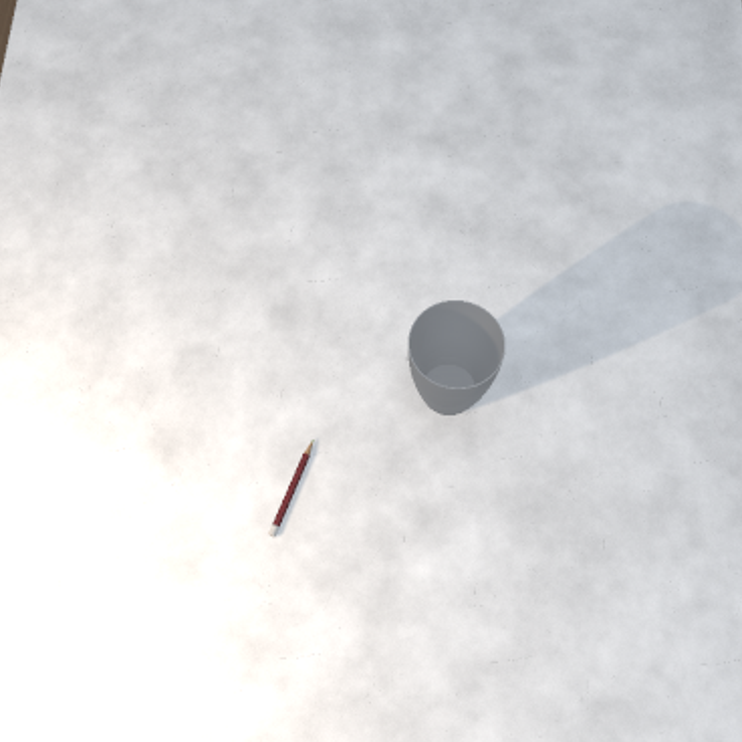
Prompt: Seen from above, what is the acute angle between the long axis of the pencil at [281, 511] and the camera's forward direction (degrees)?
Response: about 22°

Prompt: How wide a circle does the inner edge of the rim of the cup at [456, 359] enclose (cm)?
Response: about 8.7 centimetres

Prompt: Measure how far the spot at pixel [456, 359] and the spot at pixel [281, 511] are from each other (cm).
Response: about 23.2 centimetres

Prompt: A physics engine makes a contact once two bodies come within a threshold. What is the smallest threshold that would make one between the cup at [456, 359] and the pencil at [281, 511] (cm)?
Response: about 11.4 centimetres

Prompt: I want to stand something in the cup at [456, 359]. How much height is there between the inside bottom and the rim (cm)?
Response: about 11.1 centimetres

